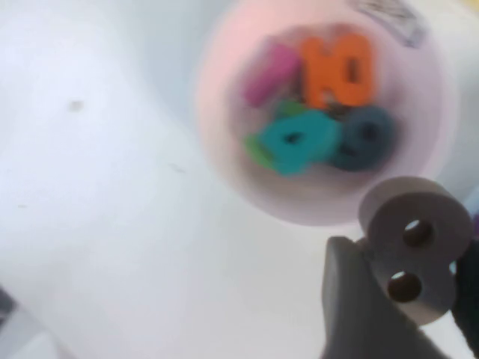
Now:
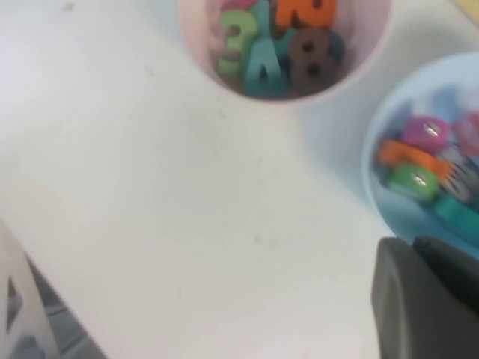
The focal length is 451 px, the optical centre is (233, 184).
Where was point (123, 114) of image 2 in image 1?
[157, 220]
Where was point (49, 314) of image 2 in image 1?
out of view
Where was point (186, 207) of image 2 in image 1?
[241, 314]
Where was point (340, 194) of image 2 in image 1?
hidden
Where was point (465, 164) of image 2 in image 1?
out of view
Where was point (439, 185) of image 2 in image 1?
out of view
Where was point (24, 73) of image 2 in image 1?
[46, 188]
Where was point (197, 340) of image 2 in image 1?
out of view
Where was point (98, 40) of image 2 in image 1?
[116, 143]
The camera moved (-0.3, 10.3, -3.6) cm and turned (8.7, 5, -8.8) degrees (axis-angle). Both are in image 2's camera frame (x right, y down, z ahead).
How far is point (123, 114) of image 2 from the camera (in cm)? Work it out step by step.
Match in image 1: (157, 220)
Lens distortion: small
Without the rotation = (157, 220) rotated by (-8.7, -5, 8.8) degrees = (103, 276)
Shift in y = 276 - 114 = 162 px
Pixels from centre = 276 - 184 = 92 px
Depth = (focal length * move down - pixels from centre * move ahead) / shift = (451 * 10.3 - 92 * (-3.6)) / 162 = (4645.3 - (-331.2)) / 162 = 4976.5 / 162 = 30.7 cm
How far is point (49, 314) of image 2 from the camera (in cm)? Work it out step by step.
Match in image 1: out of view, so can't triangulate
Depth by eye ~ 29.8 cm
